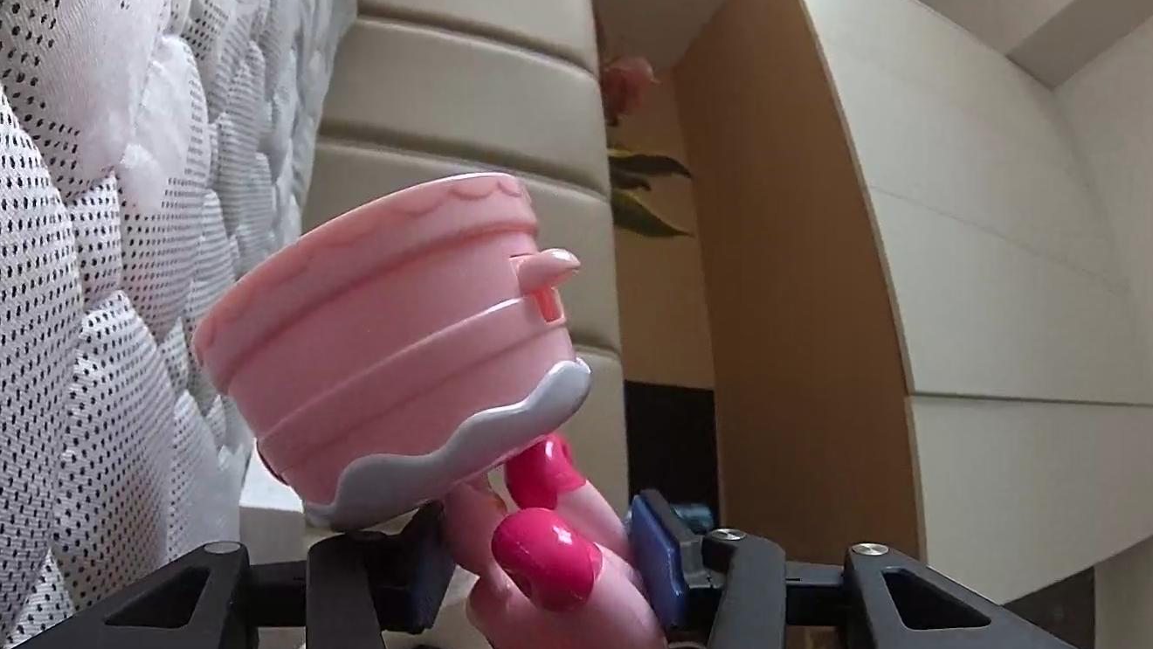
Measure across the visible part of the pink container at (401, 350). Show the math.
Real size ~ 4.4 cm
Opposite edges: (329, 222), (491, 466)
Size in the image = sqrt((491 - 329)**2 + (466 - 222)**2) = 293 px
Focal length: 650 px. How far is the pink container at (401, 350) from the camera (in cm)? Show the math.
Depth = focal length * real size / size in the image = 650 * 4.4 / 293 = 9.8 cm
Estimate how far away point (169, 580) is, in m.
0.080
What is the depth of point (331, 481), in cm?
9.5
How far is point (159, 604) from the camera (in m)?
0.077
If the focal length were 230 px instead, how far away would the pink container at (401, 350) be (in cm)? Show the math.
Depth = focal length * real size / size in the image = 230 * 4.4 / 293 = 3.5 cm
